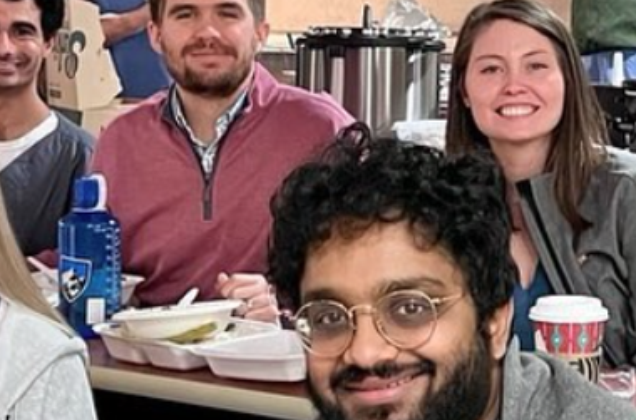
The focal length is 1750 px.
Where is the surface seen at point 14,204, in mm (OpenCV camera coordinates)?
(-613, -9, 3635)

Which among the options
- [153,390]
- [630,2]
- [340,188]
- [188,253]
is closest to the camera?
[340,188]

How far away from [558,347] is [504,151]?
89 cm

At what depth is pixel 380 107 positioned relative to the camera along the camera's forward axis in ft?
14.3

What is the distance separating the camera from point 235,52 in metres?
3.38

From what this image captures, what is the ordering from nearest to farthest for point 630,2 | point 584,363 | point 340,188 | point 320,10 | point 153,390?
point 340,188 < point 584,363 < point 153,390 < point 630,2 < point 320,10

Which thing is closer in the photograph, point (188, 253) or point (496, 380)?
point (496, 380)

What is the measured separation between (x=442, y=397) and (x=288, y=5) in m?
7.08

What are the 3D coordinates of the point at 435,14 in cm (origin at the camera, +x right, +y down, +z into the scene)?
(53, -88, 789)

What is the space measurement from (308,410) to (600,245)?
669 mm

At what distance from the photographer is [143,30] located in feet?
15.1

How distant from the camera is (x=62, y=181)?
3.65 metres

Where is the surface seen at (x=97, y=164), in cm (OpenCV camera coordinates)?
(-42, -9, 343)

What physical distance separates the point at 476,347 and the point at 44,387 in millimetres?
679

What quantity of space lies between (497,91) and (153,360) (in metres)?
0.75

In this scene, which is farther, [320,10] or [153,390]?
[320,10]

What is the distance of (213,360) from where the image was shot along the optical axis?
256 cm

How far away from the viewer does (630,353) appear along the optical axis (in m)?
2.81

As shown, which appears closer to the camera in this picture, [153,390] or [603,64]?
[153,390]

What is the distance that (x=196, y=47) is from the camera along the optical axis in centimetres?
338

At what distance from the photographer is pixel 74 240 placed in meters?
2.86

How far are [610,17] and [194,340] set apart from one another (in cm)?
303

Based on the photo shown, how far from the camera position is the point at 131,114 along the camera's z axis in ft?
11.3
